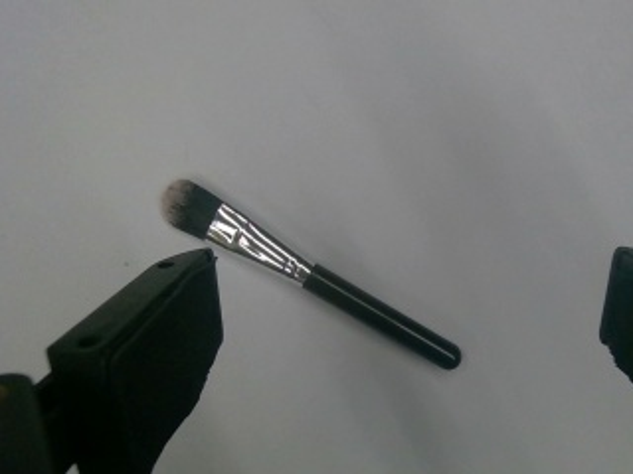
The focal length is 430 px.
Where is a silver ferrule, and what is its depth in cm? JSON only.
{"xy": [236, 234], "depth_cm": 18.3}
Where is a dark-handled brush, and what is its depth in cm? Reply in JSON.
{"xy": [194, 212], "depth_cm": 17.4}
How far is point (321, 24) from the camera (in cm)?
19.7
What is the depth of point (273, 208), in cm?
18.8
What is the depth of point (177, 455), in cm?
17.4
